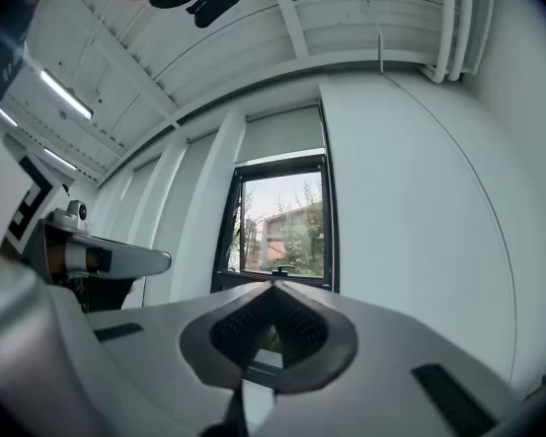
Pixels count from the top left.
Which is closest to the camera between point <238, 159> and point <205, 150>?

Point <238, 159>.

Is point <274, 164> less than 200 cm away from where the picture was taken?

Yes.

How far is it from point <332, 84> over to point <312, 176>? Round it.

79 cm.

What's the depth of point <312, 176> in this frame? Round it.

109 cm.

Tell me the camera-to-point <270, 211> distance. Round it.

116 cm.

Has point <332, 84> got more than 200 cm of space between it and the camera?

No.

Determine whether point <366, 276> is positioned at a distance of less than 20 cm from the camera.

No.

